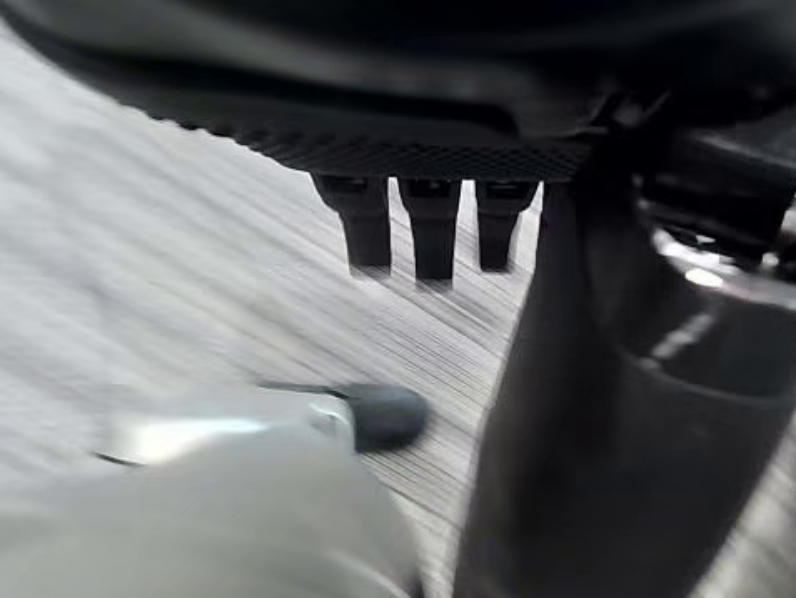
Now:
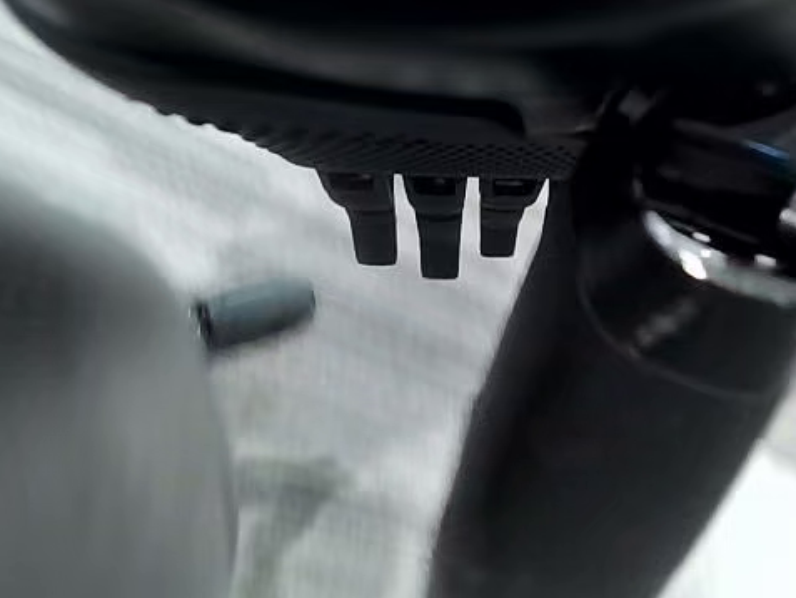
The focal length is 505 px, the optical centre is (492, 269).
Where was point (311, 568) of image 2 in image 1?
hidden
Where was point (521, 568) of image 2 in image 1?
on the gripper
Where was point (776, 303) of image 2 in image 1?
on the gripper
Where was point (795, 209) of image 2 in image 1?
on the gripper
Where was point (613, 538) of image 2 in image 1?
on the gripper
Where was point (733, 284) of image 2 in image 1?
on the gripper
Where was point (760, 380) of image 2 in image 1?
on the gripper
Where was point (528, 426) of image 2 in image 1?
on the gripper
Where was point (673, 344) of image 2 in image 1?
on the gripper
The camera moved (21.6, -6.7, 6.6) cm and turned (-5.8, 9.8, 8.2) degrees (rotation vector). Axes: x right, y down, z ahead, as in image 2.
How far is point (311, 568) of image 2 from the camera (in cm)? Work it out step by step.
Match in image 1: hidden, so can't triangulate
Estimated depth ≈ 52.2 cm
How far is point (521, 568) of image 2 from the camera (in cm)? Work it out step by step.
Match in image 1: it moves with the camera, so can't triangulate
Estimated depth ≈ 8.0 cm
